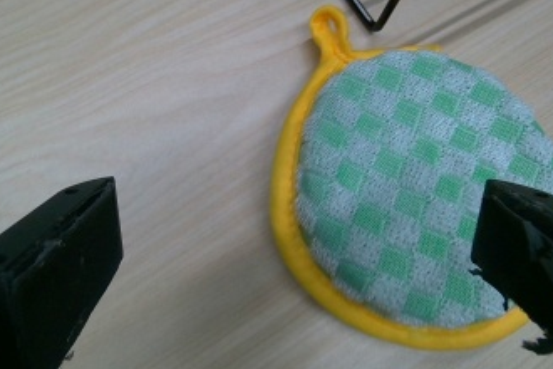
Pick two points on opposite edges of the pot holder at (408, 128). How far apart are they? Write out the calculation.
Actual size: about 11.2 cm
Opposite edges: (367, 332), (454, 60)
Size in the image = sqrt((454 - 367)^2 + (332 - 60)^2) = 286 px
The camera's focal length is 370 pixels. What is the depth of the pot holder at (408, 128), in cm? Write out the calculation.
Depth = focal length * actual size / size in the image = 370 * 11.2 / 286 = 14.5 cm
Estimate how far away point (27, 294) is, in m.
0.058
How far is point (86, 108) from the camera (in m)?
0.161
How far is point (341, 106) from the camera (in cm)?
13.7
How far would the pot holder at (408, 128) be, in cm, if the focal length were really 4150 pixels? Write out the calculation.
Depth = focal length * actual size / size in the image = 4150 * 11.2 / 286 = 162.5 cm
